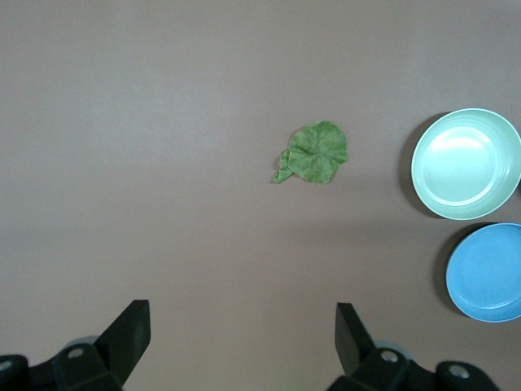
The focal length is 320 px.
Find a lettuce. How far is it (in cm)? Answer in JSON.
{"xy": [314, 152], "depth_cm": 57.2}
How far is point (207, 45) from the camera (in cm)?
55.7
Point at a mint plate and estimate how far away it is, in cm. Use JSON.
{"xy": [466, 163], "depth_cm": 57.4}
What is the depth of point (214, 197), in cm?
59.9
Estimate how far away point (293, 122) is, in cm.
57.6
